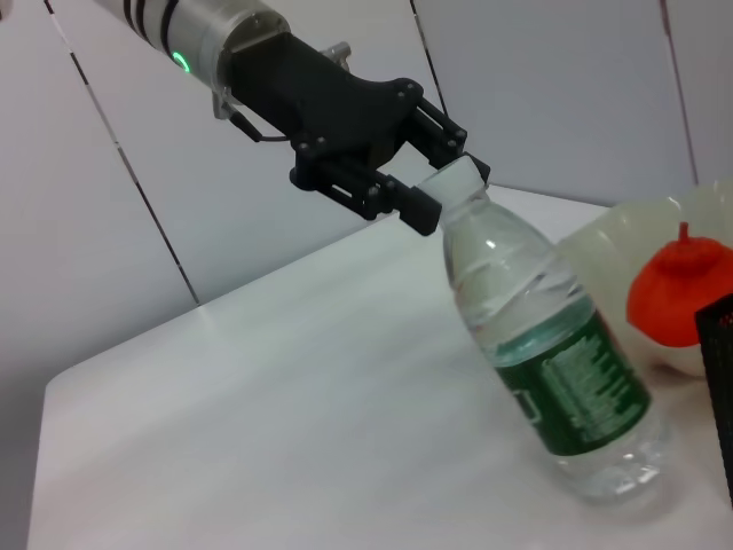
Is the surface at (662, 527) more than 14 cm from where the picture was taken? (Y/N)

Y

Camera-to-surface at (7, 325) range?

roughly 80.6 cm

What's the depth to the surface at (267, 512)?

roughly 45.2 cm

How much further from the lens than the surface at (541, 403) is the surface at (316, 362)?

roughly 28.6 cm

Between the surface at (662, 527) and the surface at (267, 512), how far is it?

roughly 23.9 cm

